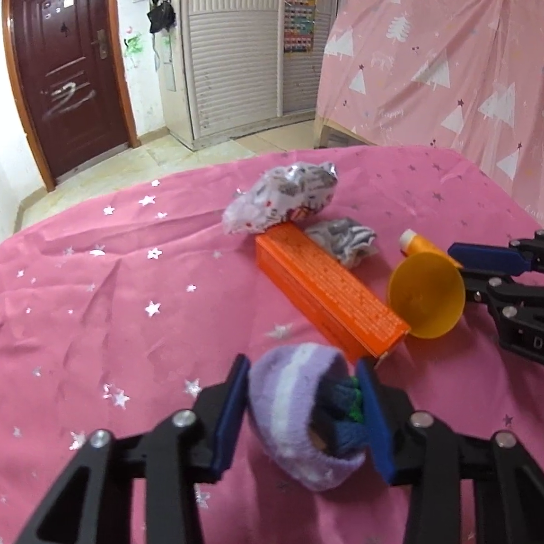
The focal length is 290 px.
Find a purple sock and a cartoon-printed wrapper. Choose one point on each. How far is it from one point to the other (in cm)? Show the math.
Purple sock: at (283, 384), depth ≈ 9.2 cm
Cartoon-printed wrapper: at (293, 192), depth ≈ 14.4 cm
Gap across the image ≈ 8.2 cm
Depth gap = 14.4 - 9.2 = 5.2 cm
Straight-line distance = √(gap across the image² + depth gap²) = √(8.2² + 5.2²) = 9.7 cm
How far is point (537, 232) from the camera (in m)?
0.148
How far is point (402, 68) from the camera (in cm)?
110.0
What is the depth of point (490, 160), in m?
1.044
